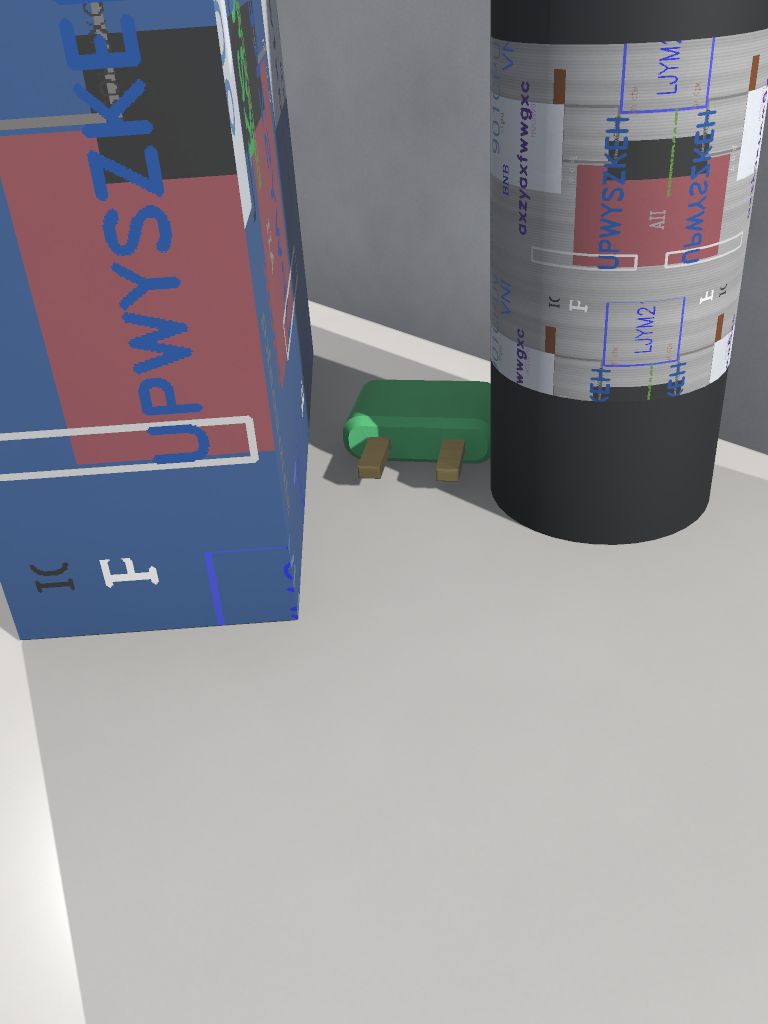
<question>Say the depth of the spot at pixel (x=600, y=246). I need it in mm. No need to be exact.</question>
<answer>200 mm.</answer>
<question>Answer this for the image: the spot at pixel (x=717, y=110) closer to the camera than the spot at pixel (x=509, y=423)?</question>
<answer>Yes.</answer>
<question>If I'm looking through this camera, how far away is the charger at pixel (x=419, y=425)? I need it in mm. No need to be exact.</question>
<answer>273 mm.</answer>
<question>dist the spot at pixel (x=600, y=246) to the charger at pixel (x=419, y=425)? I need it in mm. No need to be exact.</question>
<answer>87 mm.</answer>
